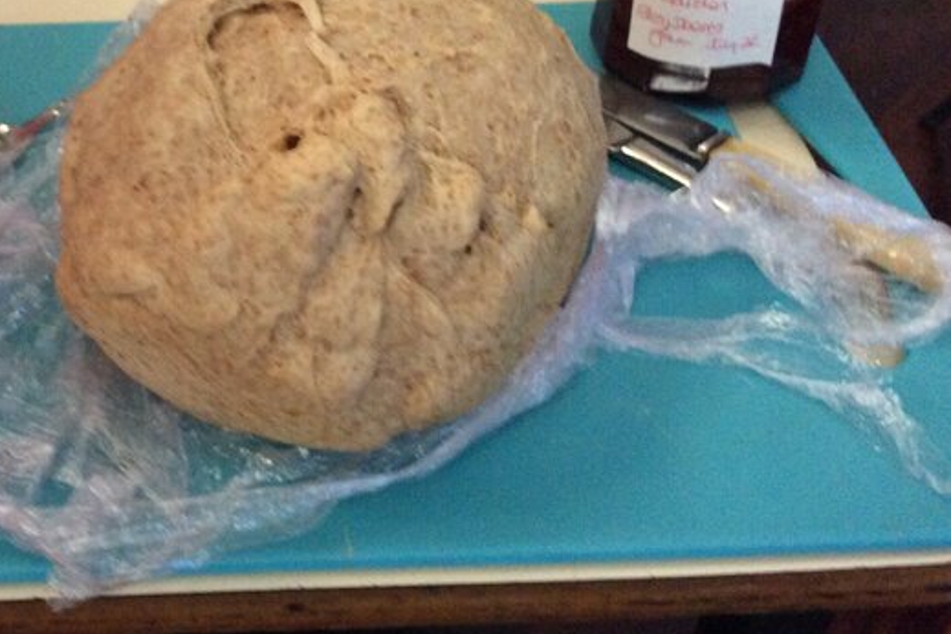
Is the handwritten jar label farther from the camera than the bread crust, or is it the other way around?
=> the handwritten jar label
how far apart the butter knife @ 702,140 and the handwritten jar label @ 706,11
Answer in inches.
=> 1.9 inches
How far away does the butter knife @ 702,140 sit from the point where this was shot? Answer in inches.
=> 26.8 inches
